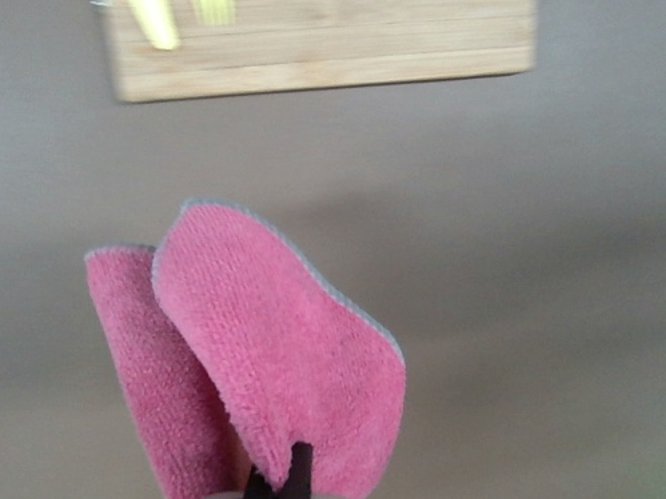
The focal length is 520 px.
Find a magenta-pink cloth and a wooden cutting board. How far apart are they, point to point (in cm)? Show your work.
Magenta-pink cloth: at (304, 370), depth: about 16.9 cm
Wooden cutting board: at (310, 30), depth: about 39.0 cm
Gap across the image: about 22.6 cm
Depth gap = 39.0 - 16.9 = 22.1 cm
Straight-line distance = sqrt(gap across the image^2 + depth gap^2) = sqrt(22.6^2 + 22.1^2) = 31.6 cm
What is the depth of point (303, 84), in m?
0.402
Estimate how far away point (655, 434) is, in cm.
57.6
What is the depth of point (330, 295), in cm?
19.0
